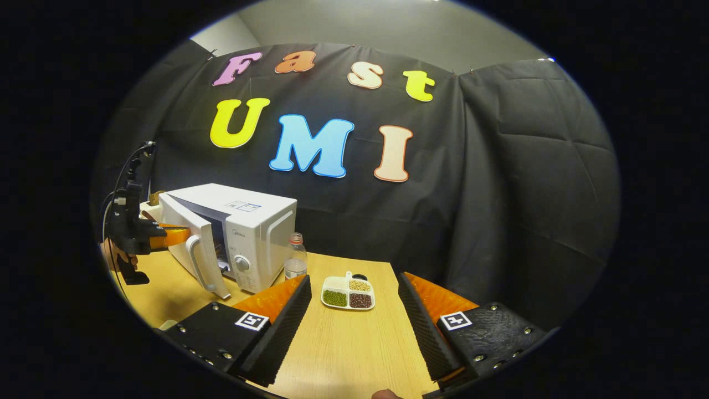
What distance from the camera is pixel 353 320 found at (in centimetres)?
35.1

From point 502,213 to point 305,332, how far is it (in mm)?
719

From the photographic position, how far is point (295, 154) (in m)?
0.742

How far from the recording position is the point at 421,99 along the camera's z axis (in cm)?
73.6

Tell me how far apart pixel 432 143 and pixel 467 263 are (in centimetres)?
63.3

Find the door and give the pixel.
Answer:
[195,238]

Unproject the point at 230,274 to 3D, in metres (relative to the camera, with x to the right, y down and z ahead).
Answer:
(-0.350, 0.225, 0.371)

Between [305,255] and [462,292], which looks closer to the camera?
[305,255]

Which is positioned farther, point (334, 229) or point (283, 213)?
point (334, 229)

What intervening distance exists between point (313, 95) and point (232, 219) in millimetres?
748

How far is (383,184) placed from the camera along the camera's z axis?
0.779 m

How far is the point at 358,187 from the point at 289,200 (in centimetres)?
32.4

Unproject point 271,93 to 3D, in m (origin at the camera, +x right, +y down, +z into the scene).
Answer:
(-0.433, -0.642, 0.678)

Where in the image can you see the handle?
(198,265)

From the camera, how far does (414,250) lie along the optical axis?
0.808 meters

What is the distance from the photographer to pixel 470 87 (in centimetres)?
60.6

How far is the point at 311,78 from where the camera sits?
0.687 meters

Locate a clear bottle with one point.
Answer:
(295,259)

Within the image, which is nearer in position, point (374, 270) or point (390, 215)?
point (374, 270)

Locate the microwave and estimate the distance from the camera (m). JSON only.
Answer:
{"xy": [255, 222], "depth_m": 0.327}

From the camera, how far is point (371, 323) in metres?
0.342
